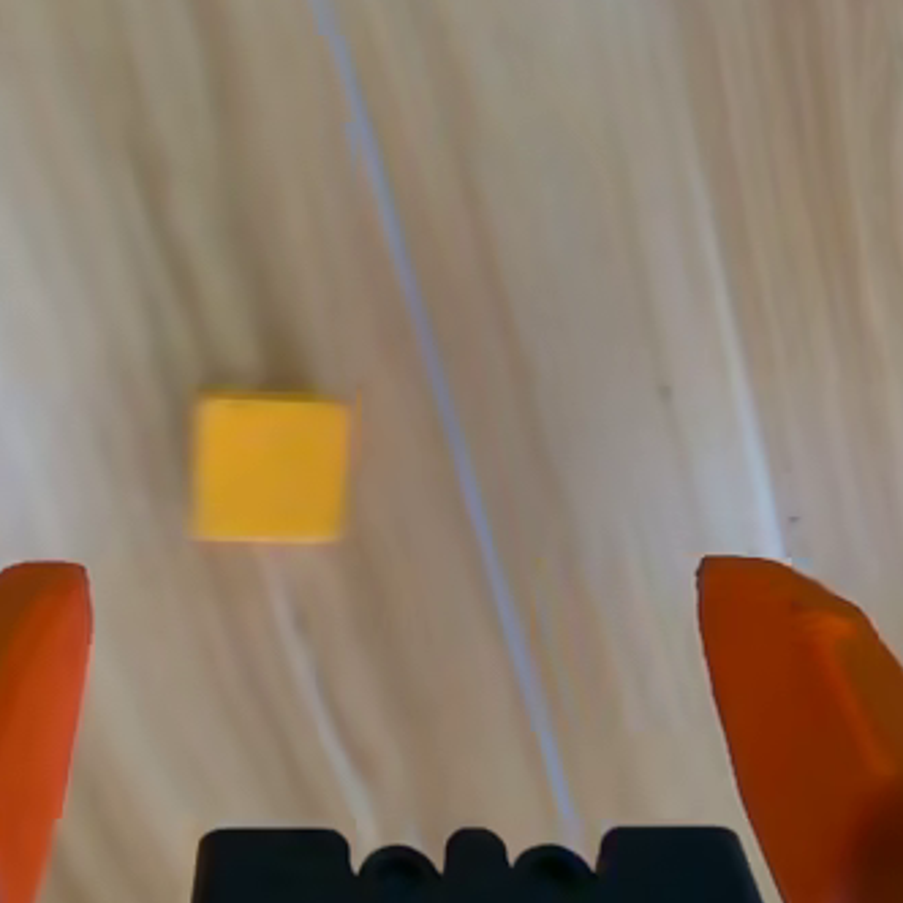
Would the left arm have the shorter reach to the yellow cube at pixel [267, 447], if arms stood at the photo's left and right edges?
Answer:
yes
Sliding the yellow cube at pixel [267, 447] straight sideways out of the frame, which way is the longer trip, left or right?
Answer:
right
